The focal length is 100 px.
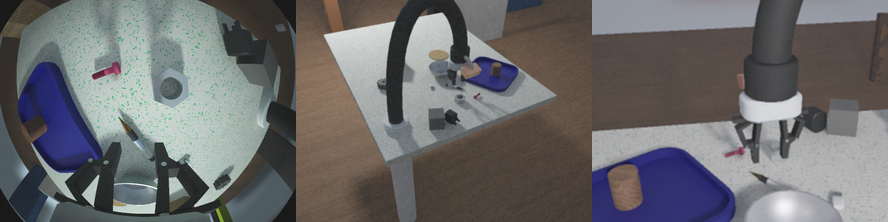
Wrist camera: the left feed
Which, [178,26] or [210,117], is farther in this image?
[210,117]

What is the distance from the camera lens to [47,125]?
0.14m

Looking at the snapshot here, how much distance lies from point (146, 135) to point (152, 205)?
0.30 m

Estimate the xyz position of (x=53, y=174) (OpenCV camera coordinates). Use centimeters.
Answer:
(-33.8, 22.7, 20.8)

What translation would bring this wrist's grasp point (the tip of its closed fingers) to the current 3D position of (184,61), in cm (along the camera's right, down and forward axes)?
(5.7, -10.1, 0.7)

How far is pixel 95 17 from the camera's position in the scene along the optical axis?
88mm

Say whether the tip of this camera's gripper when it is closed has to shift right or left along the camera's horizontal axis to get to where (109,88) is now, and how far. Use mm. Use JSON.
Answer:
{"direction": "left", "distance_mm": 37}

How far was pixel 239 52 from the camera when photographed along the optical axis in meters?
0.08

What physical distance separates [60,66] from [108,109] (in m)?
0.11

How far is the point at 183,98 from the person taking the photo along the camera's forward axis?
0.359 feet

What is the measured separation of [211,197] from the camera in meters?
0.27

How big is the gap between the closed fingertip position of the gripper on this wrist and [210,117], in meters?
0.12

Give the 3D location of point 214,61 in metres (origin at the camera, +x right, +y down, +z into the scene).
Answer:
(0.093, -0.070, 0.112)

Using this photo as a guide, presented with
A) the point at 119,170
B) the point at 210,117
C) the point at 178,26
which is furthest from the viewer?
the point at 119,170

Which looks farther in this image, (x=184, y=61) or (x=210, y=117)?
(x=210, y=117)

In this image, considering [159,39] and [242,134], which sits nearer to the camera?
[159,39]

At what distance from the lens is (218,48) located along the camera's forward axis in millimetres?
105

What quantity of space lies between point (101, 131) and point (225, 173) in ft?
1.11

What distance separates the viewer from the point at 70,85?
0.12 metres

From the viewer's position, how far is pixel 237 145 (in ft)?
0.55

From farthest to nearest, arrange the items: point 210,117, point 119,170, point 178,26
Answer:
point 119,170 → point 210,117 → point 178,26

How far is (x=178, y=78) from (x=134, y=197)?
10.29 inches

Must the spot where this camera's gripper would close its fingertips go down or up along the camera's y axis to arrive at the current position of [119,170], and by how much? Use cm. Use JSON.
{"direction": "down", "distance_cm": 7.6}

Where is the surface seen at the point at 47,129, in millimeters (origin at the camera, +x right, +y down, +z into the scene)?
(-207, 38, 141)

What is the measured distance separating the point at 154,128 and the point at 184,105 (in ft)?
0.17

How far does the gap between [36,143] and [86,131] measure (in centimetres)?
21.2

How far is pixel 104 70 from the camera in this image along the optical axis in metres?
0.11
